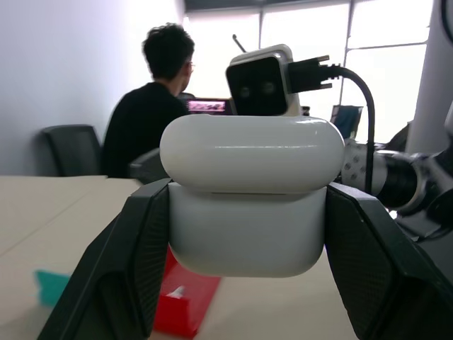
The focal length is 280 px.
[INFO] object width the case at (248, 220): 4.9 centimeters
